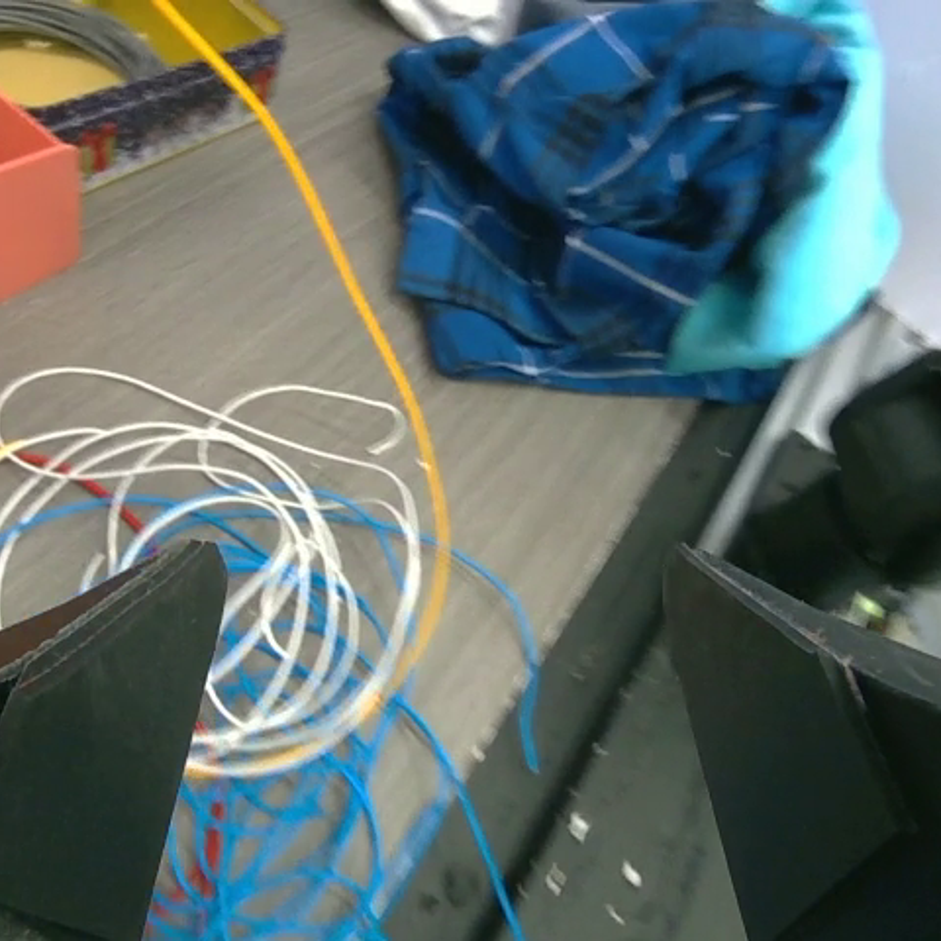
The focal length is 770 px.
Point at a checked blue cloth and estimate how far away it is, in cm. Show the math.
Location: (591, 161)
Edge pixels: (398, 178), (785, 204)
Size in the image = √((785 − 398)² + (204 − 178)²) = 388 px
Physical size ≈ 21.6 cm
Depth = focal length × physical size ÷ size in the image = 770 × 21.6 ÷ 388 = 42.9 cm
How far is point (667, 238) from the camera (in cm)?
41.6
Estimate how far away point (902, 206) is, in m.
0.558
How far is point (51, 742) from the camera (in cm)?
8.7
